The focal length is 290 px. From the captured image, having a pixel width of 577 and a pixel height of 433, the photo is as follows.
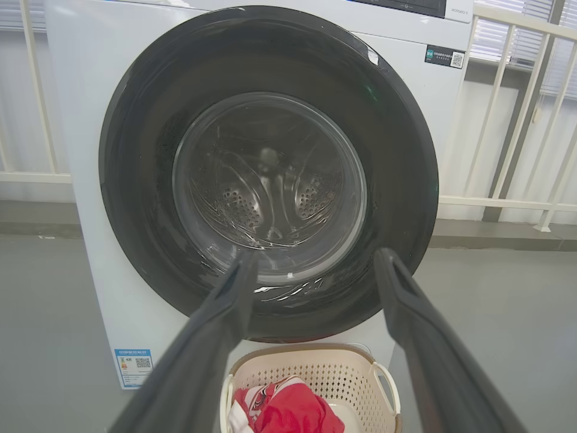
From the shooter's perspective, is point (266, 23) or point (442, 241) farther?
point (442, 241)

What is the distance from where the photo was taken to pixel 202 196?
561 mm

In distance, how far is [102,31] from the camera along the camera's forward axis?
0.425 metres

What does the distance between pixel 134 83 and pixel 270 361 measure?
54.8cm

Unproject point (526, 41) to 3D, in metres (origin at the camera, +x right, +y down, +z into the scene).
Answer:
(1.201, -0.892, 1.364)

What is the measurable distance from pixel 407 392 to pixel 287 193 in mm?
556

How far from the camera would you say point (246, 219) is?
1.920 feet

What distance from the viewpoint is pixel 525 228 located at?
165.9 centimetres

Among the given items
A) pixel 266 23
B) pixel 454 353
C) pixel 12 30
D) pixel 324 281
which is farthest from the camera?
pixel 12 30

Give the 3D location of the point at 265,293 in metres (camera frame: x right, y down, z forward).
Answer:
(-0.040, 0.145, 0.542)

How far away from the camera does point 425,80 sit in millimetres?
462

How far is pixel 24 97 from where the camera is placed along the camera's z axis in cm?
140.2

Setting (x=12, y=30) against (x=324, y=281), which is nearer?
(x=324, y=281)

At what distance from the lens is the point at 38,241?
4.438ft

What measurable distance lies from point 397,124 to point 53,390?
35.35 inches

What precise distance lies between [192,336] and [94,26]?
0.512m

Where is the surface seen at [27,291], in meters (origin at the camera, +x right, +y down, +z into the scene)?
(-0.856, 0.249, 1.000)

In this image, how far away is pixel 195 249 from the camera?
0.531 m

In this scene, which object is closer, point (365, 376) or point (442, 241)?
point (365, 376)

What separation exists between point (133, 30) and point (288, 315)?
507 millimetres

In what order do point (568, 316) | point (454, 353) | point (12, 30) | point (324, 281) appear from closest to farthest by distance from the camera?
point (454, 353) → point (324, 281) → point (568, 316) → point (12, 30)

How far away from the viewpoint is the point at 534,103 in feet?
4.862

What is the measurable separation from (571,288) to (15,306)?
2129mm
